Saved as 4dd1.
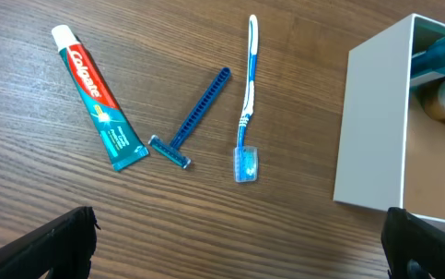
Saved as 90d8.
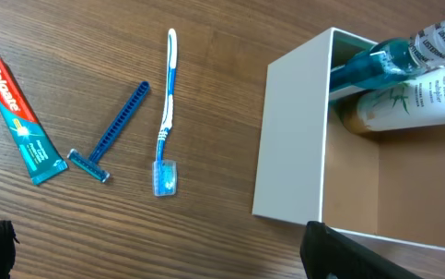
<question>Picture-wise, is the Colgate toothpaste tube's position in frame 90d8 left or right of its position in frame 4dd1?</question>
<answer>left</answer>
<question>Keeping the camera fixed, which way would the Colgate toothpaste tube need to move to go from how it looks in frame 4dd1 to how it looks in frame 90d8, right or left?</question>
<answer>left</answer>
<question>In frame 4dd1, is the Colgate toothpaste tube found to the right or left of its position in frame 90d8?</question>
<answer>right</answer>
